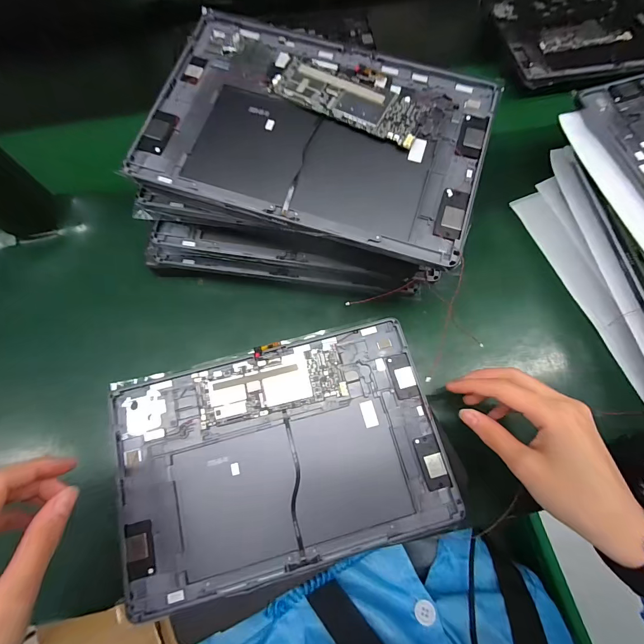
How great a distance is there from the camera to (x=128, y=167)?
251 mm

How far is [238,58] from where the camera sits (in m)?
0.28

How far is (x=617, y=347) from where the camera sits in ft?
1.03

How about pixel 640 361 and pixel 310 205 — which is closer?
pixel 310 205

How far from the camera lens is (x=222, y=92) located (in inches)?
10.63

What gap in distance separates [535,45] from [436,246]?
401 mm

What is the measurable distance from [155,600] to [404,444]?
0.708 feet

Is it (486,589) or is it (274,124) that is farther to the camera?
(486,589)

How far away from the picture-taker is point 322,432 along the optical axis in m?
0.28

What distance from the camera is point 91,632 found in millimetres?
636

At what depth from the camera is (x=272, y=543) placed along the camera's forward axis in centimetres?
25.5

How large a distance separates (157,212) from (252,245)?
0.08m

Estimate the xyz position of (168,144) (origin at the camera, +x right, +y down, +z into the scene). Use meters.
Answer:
(-0.118, -0.137, 0.258)

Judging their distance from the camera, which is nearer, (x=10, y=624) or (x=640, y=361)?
(x=10, y=624)

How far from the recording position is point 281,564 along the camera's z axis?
24.7cm

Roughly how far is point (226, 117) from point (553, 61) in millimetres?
426

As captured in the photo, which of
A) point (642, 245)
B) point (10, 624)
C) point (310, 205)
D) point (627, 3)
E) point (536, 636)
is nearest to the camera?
point (10, 624)

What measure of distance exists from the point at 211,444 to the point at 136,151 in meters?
0.24

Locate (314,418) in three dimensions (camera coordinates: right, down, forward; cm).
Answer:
(-0.6, 8.1, 28.1)

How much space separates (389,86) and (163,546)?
1.313 feet

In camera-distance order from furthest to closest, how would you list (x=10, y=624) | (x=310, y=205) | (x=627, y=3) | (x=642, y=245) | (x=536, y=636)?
1. (x=627, y=3)
2. (x=536, y=636)
3. (x=642, y=245)
4. (x=310, y=205)
5. (x=10, y=624)

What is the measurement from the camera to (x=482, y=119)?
260 millimetres

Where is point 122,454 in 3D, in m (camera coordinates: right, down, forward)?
(-0.162, 0.107, 0.272)
